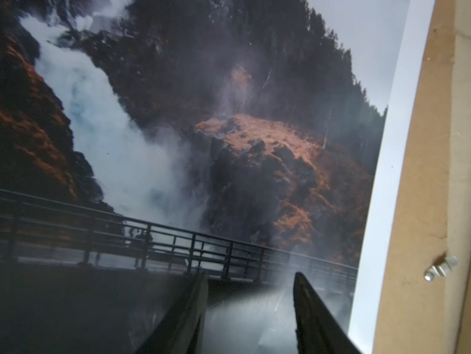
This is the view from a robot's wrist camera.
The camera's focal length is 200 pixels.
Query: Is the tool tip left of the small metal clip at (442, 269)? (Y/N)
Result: Y
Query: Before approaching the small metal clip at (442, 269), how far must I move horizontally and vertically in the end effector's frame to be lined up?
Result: 5.1 inches to the right, 1.0 inches down
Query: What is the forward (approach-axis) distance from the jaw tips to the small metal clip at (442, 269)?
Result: 1.0 inches
